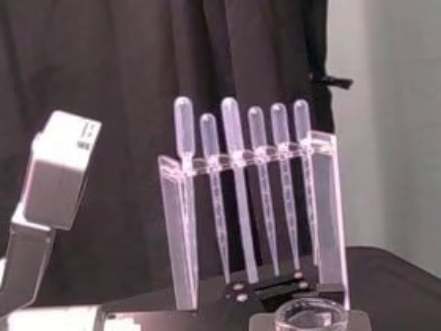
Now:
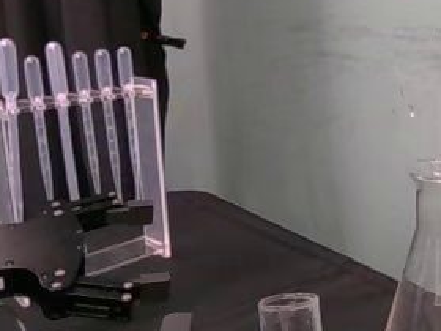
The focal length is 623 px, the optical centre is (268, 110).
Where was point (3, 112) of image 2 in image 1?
[180, 174]
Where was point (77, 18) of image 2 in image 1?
[247, 64]
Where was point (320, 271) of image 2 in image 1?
out of view
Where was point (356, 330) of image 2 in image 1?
out of view
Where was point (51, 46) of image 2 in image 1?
[226, 102]
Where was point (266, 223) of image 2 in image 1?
out of view
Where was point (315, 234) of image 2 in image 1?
out of view
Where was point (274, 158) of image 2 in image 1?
out of view
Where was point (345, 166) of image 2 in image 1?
out of view
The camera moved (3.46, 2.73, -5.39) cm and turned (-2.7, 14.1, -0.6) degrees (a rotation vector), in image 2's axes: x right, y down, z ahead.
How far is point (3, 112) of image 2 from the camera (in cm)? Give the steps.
In image 1: (180, 174)
Lens distortion: small
With the camera's turn undone = (180, 174) rotated by (2.7, -14.1, 0.6) degrees = (15, 146)
Disparity in y = 146 - 112 = 34 px
Pixels from centre = 146 - 110 = 36 px
Depth = (focal length · move down - pixels from centre · move ahead) / disparity = (623 · 2.73 - 36 · (-5.39)) / 34 = (1700.79 - (-194.04)) / 34 = 1894.83 / 34 = 55.7 cm
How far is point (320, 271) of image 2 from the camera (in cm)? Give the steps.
In image 1: out of view, so can't triangulate
Depth by eye ≈ 61.8 cm
